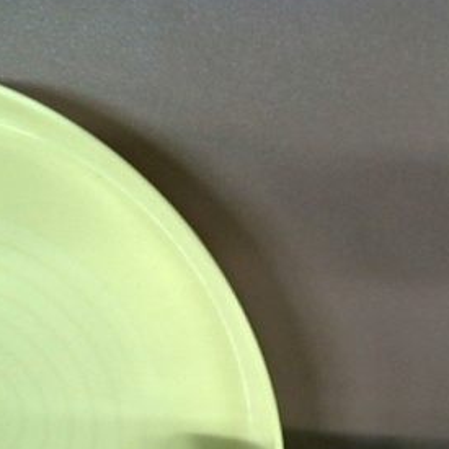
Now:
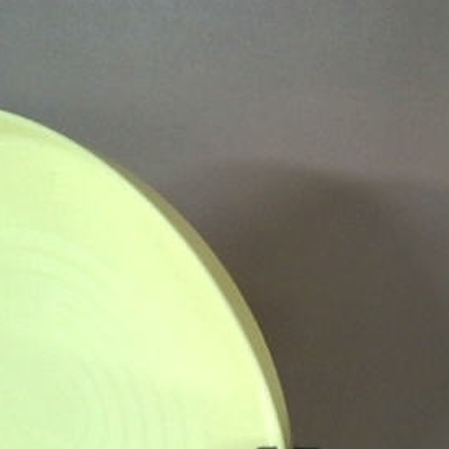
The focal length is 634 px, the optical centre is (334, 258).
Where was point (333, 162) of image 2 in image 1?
[70, 88]
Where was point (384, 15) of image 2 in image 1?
out of view
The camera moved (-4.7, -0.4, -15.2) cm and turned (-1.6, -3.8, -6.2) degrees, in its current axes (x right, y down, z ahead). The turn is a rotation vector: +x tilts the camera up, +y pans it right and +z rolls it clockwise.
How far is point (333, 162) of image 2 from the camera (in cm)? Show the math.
Same point in image 1: (70, 88)
Lens distortion: small
Corrected for the turn = (70, 88) rotated by (1.6, 3.8, 6.2) degrees = (136, 48)
Parallax in x = 136 - 333 = -197 px
Pixels from centre = 136 - 334 = -198 px
Depth = (focal length · move right - pixels from centre · move ahead) / parallax = (634 · (-4.7) - (-198) · (-15.2)) / (-197) = (-2979.8 - 3009.6) / (-197) = -5989.4 / (-197) = 30.4 cm
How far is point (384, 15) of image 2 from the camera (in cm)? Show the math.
Same point in image 1: out of view, so can't triangulate
Depth ≈ 28.2 cm
